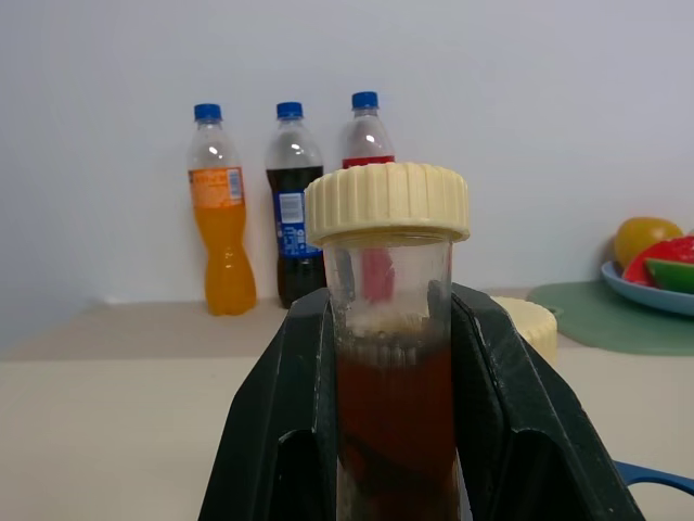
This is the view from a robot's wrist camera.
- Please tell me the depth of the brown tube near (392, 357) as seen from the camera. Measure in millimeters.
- ~76 millimeters.
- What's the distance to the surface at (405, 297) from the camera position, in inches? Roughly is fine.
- ~3 inches.
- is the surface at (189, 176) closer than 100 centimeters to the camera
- Yes.
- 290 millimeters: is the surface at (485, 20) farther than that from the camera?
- Yes.
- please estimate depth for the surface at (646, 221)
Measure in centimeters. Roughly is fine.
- ~49 centimeters.
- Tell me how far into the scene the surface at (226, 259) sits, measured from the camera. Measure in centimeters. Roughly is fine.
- ~52 centimeters.
